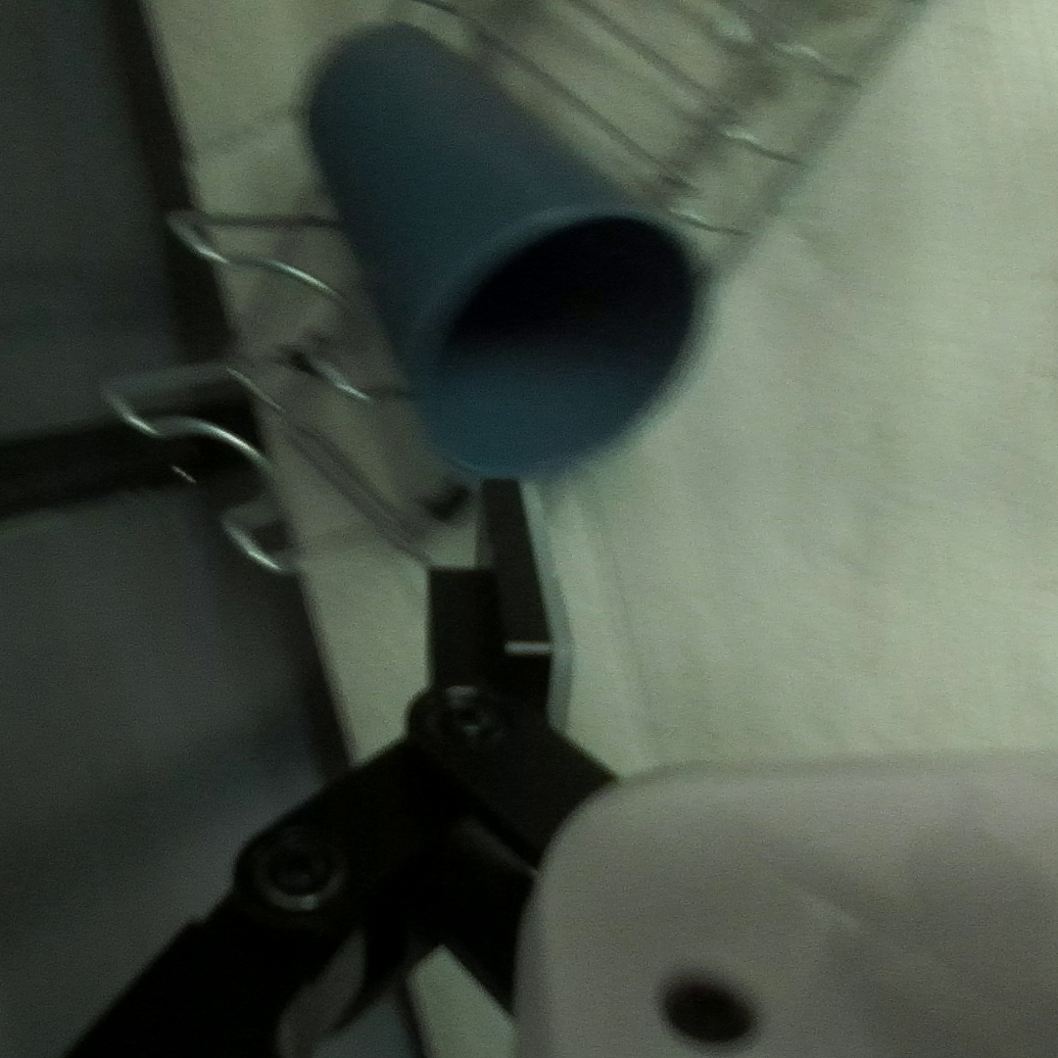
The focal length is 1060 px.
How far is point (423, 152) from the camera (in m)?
0.301
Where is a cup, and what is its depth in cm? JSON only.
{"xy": [405, 206], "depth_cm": 29.5}
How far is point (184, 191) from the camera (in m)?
0.497
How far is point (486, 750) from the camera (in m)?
0.102
